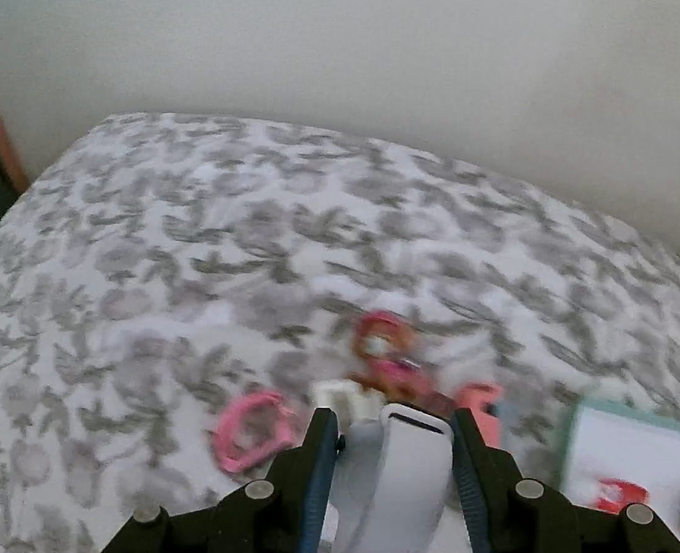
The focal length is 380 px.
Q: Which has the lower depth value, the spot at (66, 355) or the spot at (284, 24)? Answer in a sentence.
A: That's the spot at (66, 355).
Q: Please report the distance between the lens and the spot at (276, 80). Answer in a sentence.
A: The camera is 50.6 cm from the spot at (276, 80).
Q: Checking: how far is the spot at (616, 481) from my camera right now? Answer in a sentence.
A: It's roughly 19.8 cm from the lens.
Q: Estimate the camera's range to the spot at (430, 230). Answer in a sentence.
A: Its depth is about 38.1 cm.
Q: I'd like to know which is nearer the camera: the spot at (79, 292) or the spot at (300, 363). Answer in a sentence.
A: The closer one is the spot at (300, 363).
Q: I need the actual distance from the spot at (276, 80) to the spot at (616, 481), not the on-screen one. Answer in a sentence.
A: It's about 62.3 cm.
